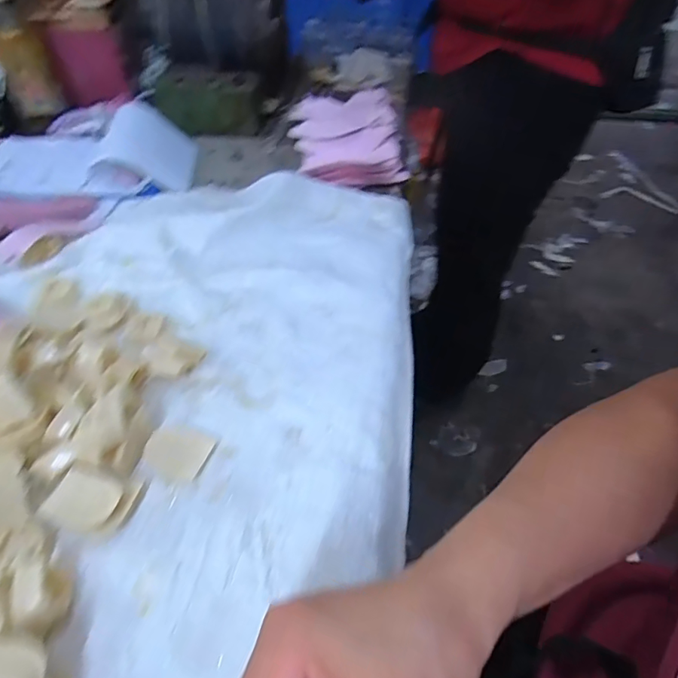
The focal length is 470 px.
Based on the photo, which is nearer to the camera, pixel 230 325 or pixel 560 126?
pixel 230 325

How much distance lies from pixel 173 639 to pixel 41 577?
9.0 cm

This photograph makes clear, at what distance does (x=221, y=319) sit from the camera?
472 millimetres

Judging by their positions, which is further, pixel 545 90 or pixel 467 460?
pixel 467 460

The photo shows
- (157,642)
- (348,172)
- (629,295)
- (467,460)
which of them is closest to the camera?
(157,642)

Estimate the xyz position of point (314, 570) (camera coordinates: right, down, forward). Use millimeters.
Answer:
(-17, 158, 322)

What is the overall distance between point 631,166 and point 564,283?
1004 mm

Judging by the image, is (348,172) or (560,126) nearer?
(348,172)

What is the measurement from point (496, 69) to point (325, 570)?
0.63 meters

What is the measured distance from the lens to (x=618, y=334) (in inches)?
55.99

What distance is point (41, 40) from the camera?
0.66 metres

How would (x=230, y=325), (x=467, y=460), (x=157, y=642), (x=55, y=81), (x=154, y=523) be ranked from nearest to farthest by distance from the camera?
(x=157, y=642), (x=154, y=523), (x=230, y=325), (x=55, y=81), (x=467, y=460)

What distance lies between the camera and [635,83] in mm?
628

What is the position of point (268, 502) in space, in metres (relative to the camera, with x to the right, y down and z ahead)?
(-0.052, 0.121, 0.352)

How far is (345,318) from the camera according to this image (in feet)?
1.54

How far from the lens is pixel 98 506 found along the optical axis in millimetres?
324

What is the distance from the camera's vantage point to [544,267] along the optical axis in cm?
159.8

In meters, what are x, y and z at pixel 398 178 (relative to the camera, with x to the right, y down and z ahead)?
(0.077, -0.209, 0.617)

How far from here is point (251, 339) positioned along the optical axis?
453 millimetres

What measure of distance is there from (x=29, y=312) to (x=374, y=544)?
15.42 inches

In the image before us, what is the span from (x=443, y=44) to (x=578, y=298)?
1134mm

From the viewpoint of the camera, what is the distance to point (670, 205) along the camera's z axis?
1944 mm

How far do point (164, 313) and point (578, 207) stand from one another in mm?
1801
